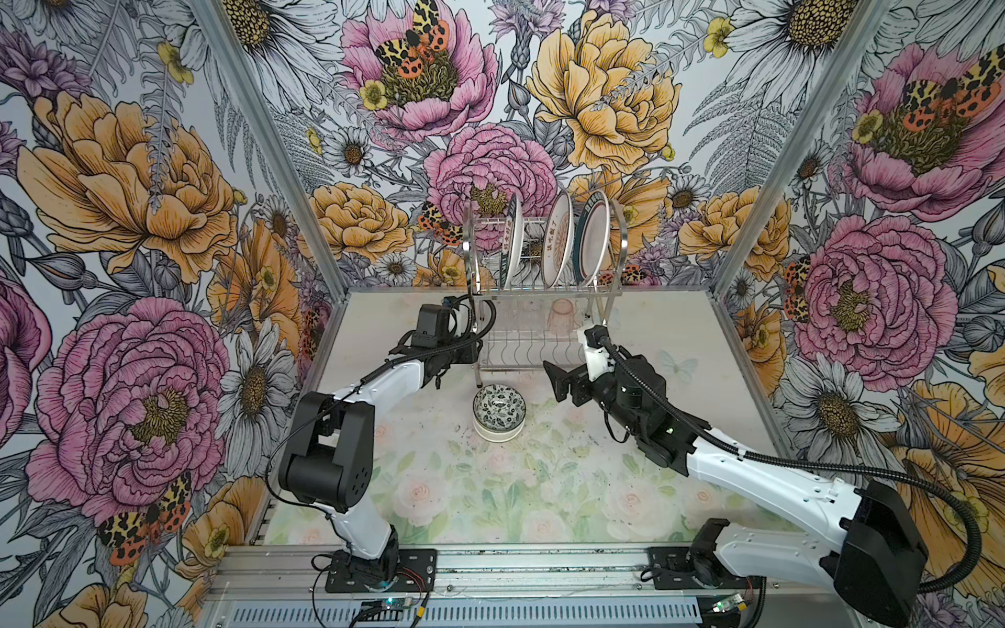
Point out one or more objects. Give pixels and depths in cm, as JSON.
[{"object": "cream white bowl", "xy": [508, 435], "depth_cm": 85.4}, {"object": "pink patterned bowl", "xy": [498, 406], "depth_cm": 92.4}, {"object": "pink drinking glass", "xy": [560, 317], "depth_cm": 102.6}, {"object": "aluminium front rail", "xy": [464, 569], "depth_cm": 76.6}, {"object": "green rimmed plate", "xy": [593, 234], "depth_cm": 90.6}, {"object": "red patterned plate", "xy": [554, 234], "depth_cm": 90.2}]
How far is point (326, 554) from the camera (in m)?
0.746
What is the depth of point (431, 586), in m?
0.729
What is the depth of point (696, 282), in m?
1.298
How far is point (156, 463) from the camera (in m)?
0.628
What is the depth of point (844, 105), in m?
0.817
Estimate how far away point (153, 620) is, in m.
0.622
